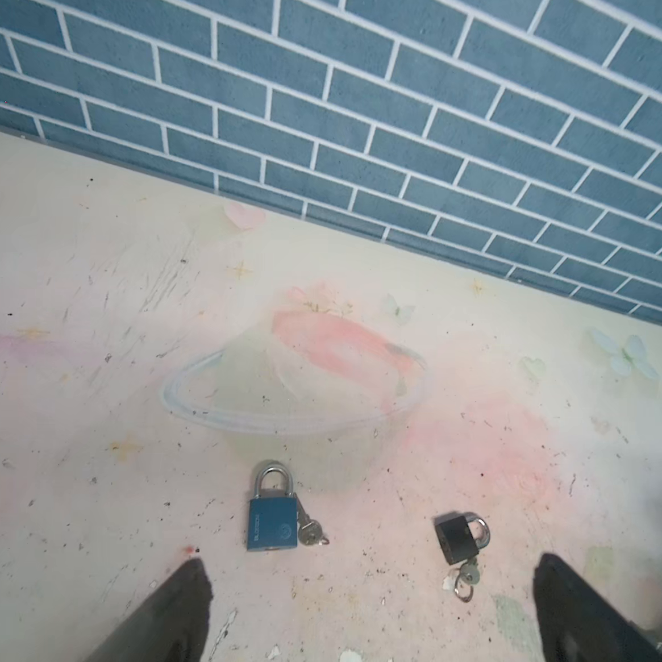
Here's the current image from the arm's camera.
1. Measured horizontally, which is nearer the left border of the photo: the blue padlock at [274, 511] or the black padlock at [459, 546]?
the blue padlock
2. Turn the photo upside down with a half-turn. Is the black padlock at [459, 546] then to the right or left of the blue padlock at [274, 511]?
left
